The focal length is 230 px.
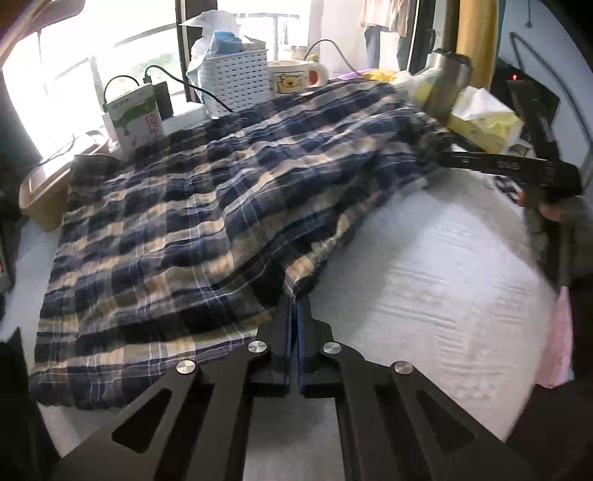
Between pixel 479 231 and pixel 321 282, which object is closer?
pixel 321 282

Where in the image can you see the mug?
(292, 75)

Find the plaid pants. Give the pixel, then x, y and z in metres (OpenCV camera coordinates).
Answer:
(207, 207), at (-0.070, -0.030, 0.171)

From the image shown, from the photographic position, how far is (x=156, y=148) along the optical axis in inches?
8.81

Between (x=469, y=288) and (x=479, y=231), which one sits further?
(x=479, y=231)

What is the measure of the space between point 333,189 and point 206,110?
305 mm

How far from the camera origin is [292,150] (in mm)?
198

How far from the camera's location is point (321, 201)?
0.160 metres

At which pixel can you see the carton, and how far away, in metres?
(135,114), 0.202 metres

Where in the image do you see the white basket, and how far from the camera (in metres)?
[233,81], 0.276 metres

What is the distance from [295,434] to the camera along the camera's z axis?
8.5cm

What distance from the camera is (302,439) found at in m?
0.083

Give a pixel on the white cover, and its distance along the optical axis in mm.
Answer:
(426,278), 144 mm

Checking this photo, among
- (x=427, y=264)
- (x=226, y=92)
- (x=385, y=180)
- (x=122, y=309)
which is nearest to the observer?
(x=122, y=309)

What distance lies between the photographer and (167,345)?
11.0 cm

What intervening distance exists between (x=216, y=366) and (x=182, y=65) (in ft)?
1.685

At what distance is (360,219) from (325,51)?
2278mm

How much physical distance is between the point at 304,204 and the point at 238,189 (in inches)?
2.21

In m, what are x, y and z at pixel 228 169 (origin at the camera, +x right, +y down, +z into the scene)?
(-0.062, -0.070, 0.199)

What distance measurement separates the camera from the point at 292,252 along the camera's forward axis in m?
0.139

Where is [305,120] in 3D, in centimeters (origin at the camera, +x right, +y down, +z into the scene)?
(1.2, -13.8, 22.7)

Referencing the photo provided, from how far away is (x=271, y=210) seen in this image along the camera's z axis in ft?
0.483
